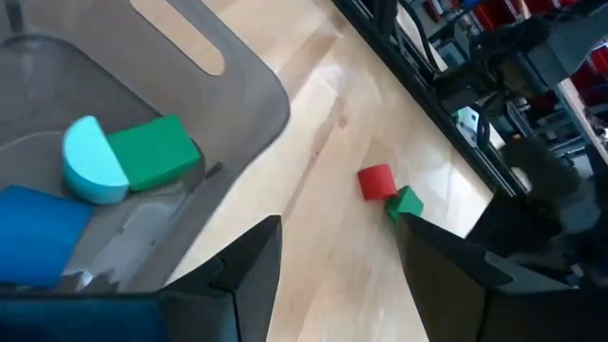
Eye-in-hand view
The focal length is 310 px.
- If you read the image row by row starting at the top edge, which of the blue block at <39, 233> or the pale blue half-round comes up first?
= the pale blue half-round
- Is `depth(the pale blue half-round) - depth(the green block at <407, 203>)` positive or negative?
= negative
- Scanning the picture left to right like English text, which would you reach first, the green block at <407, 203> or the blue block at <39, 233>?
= the blue block
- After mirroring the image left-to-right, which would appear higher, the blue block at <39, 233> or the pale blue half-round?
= the pale blue half-round
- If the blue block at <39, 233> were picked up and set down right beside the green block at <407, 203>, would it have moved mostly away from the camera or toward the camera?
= away from the camera
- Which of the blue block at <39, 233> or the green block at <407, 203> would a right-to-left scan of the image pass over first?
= the green block
